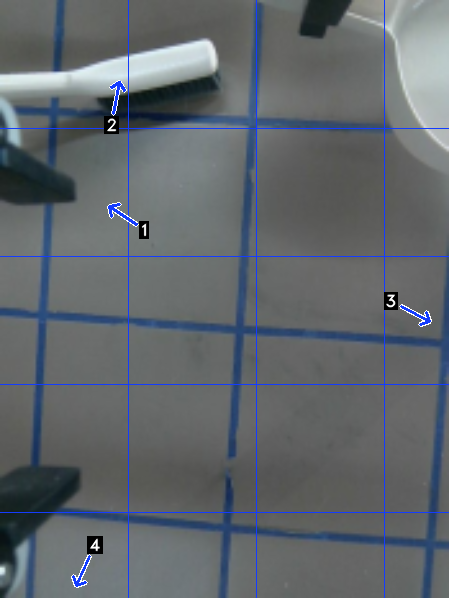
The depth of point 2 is 454 millimeters.
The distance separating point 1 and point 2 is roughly 135 millimeters.
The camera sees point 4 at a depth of 528 millimeters.
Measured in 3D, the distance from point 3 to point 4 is 532 millimeters.
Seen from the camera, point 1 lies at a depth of 516 millimeters.
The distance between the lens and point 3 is 499 millimeters.
